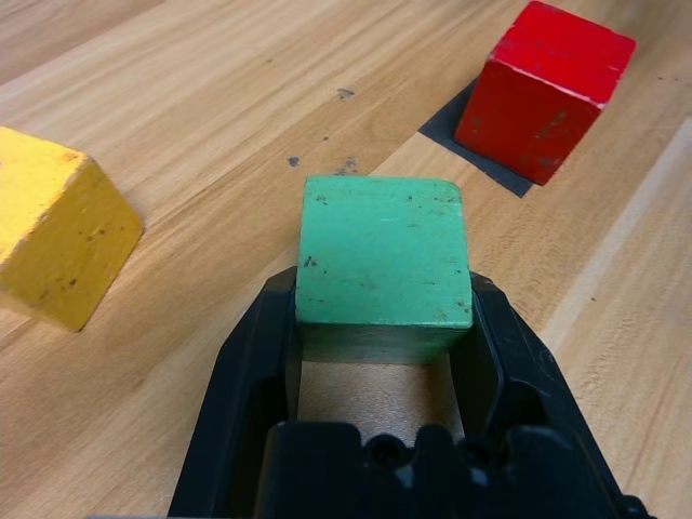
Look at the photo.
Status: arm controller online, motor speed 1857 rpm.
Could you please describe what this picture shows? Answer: A black gripper holds a green cube above a wooden surface, with a yellow cube to the left and a red cube on a dark square patch to the upper right.
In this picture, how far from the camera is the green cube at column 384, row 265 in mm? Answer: 94
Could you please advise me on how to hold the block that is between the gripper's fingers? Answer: Grip it firmly by opposite sides.
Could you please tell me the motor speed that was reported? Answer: 1857 rpm.
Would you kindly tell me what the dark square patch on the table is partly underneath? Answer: The red cube.
